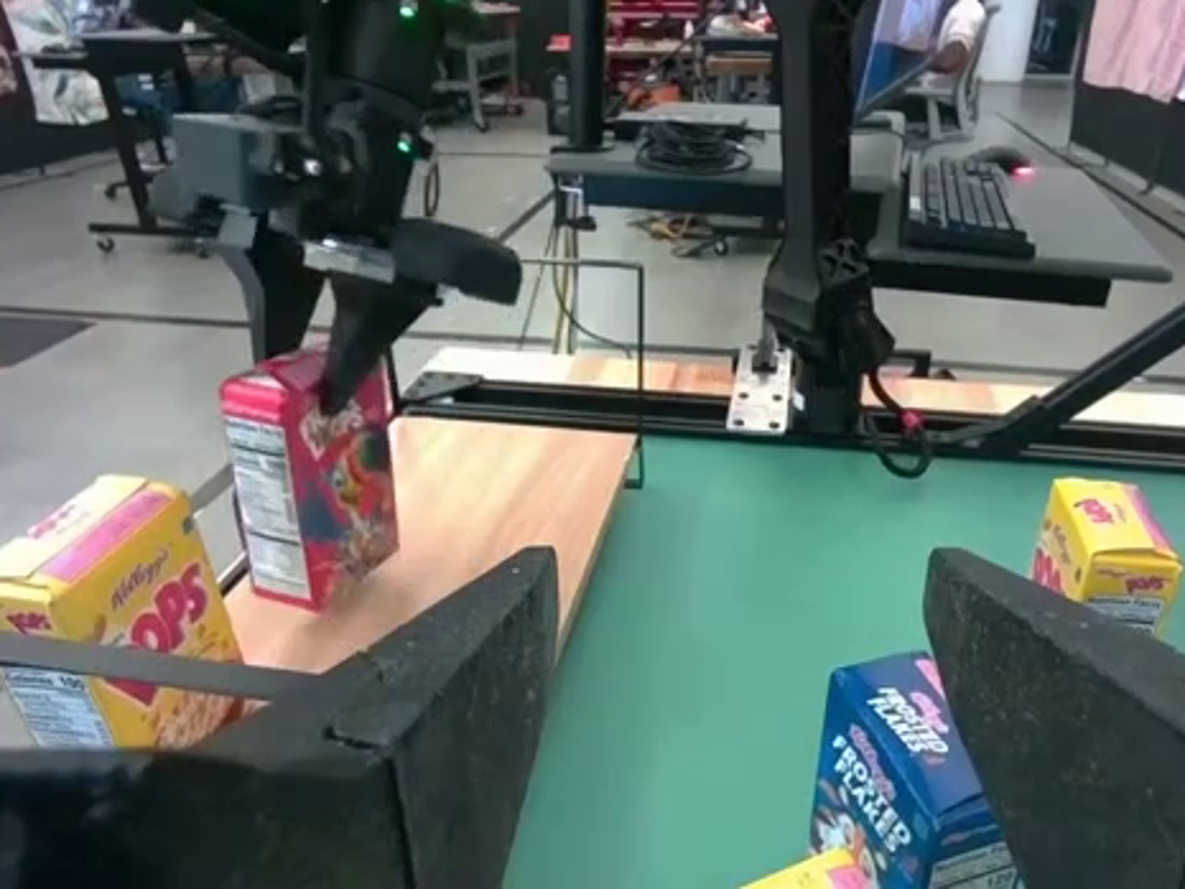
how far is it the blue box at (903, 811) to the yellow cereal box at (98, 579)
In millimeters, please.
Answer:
About 297 mm
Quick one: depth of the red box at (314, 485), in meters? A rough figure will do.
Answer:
About 0.42 m
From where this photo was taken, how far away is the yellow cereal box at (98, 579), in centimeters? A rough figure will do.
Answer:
About 30 cm
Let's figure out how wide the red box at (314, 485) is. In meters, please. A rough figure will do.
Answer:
About 0.08 m
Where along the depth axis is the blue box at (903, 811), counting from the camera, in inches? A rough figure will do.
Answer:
About 11 in
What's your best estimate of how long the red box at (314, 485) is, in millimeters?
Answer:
About 134 mm
